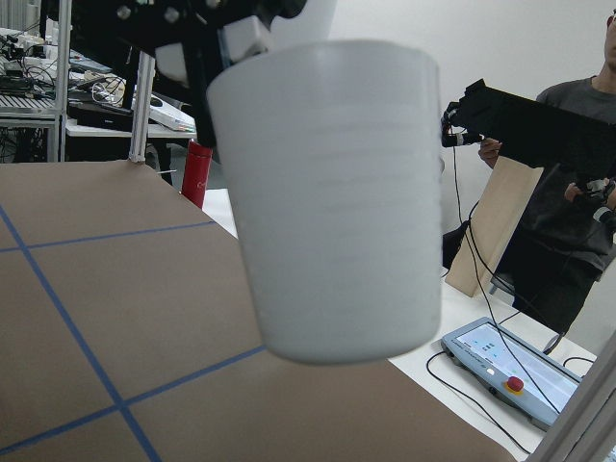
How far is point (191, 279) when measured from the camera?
0.823 m

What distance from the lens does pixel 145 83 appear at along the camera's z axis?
1.189 metres

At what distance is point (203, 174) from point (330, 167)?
1066mm

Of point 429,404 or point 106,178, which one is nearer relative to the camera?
point 429,404

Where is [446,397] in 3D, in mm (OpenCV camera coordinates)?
(267, 327, 868)

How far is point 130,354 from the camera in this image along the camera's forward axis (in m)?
0.621

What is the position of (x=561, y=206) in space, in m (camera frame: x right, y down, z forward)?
(0.823, -0.075, 1.449)

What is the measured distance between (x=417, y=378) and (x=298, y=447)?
0.416 meters

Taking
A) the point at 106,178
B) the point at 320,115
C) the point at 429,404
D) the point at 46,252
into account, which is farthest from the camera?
the point at 106,178

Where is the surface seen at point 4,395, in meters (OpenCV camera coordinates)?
(-0.355, 0.193, 0.516)

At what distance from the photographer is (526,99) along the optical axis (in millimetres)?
1123

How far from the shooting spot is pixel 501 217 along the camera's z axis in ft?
3.961

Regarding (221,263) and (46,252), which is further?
(221,263)

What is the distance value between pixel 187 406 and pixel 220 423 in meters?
0.049

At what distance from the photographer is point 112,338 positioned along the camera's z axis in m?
0.640

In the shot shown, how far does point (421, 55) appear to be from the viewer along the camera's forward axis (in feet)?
0.726

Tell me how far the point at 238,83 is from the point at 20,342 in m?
0.558

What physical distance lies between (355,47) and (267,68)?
0.137 feet

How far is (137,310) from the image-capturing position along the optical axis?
0.708 m

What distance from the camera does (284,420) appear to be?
0.585m

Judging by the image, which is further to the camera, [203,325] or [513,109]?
[513,109]

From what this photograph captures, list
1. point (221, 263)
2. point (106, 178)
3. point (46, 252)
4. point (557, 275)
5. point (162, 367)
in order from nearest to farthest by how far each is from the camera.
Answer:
1. point (162, 367)
2. point (46, 252)
3. point (221, 263)
4. point (106, 178)
5. point (557, 275)

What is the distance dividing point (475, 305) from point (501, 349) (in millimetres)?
234
